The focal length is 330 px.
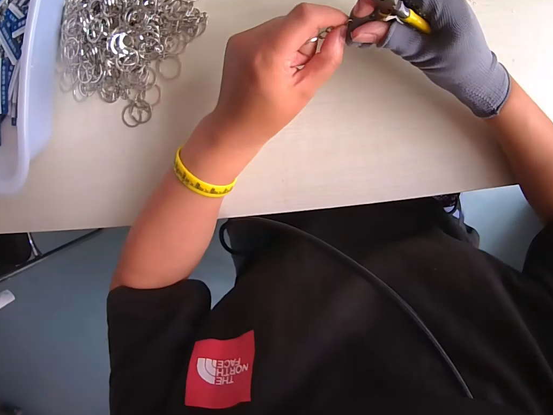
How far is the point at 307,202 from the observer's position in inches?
13.04

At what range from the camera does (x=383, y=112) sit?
0.291 m

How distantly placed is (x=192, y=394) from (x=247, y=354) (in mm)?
53

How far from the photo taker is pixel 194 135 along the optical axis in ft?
0.877

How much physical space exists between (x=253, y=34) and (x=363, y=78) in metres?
0.124

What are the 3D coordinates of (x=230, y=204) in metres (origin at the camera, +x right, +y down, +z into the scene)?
(-0.046, -0.003, 0.334)

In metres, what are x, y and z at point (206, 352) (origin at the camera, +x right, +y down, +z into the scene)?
(-0.057, 0.116, 0.243)

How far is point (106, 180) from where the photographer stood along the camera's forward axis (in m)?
0.348

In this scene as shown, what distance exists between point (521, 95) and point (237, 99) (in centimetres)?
23.8

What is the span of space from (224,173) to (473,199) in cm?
116.1

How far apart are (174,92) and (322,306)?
24.5 centimetres

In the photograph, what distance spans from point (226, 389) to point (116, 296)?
160 millimetres

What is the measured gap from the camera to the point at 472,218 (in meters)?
1.092

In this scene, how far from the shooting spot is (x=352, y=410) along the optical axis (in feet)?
0.612

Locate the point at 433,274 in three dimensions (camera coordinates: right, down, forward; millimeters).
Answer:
(126, 56, 244)

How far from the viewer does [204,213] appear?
30.5cm

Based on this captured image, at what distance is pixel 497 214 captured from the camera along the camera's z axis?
1090 millimetres

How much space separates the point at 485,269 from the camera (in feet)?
0.766
